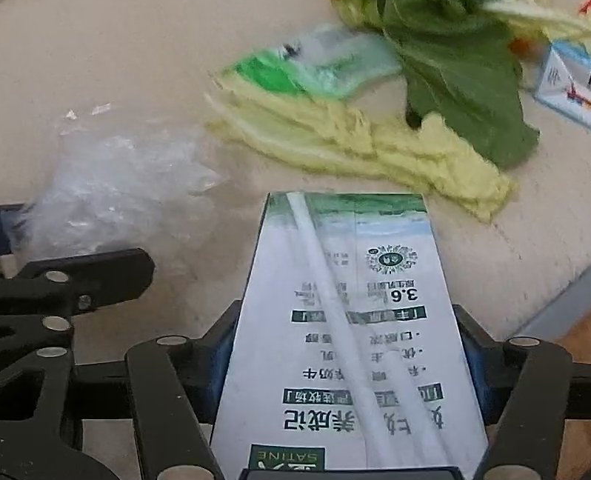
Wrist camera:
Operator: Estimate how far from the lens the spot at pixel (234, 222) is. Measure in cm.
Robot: 24.8 cm, roughly.
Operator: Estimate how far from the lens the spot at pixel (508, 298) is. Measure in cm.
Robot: 22.0 cm, roughly.
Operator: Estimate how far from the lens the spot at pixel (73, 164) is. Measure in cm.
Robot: 19.9 cm, roughly.
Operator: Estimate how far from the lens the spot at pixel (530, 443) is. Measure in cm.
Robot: 6.4 cm, roughly.
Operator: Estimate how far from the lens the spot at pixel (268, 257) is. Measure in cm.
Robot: 14.2 cm, roughly.
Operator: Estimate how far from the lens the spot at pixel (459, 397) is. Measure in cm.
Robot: 10.1 cm, roughly.
